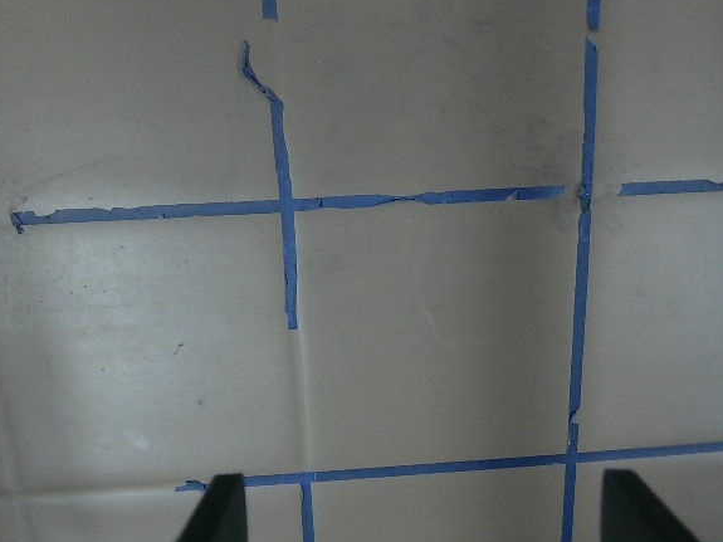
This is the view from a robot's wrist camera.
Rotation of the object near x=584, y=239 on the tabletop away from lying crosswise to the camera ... 88 deg
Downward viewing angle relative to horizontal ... 76 deg
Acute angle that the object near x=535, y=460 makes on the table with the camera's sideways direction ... 3 deg
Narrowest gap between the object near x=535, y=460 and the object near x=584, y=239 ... 3.7cm
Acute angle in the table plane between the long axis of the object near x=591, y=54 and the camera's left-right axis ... 87 deg
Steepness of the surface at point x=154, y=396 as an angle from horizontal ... 0 deg
